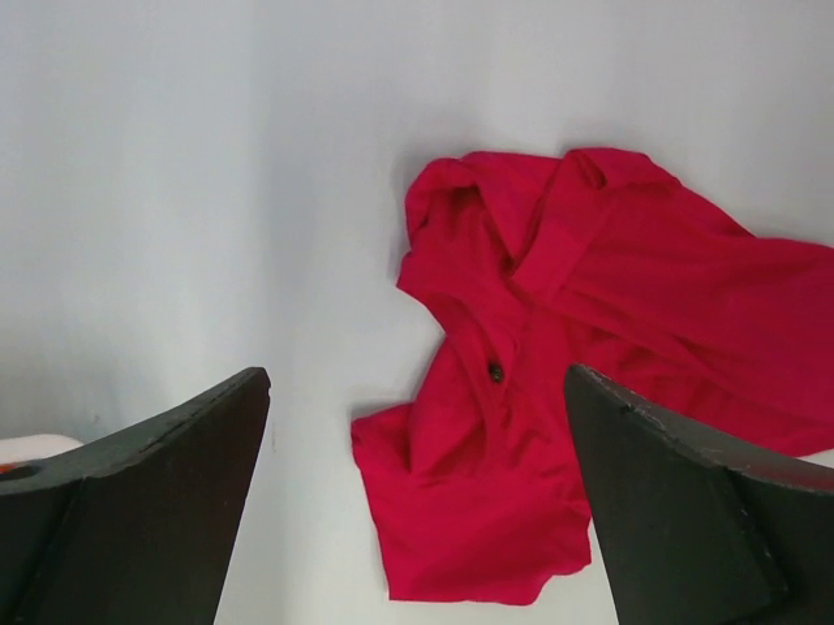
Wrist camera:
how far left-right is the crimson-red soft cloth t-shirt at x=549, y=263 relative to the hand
9.7 cm right
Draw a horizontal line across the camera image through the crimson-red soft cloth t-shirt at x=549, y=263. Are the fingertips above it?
no
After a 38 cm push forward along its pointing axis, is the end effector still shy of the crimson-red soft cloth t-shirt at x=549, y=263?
no
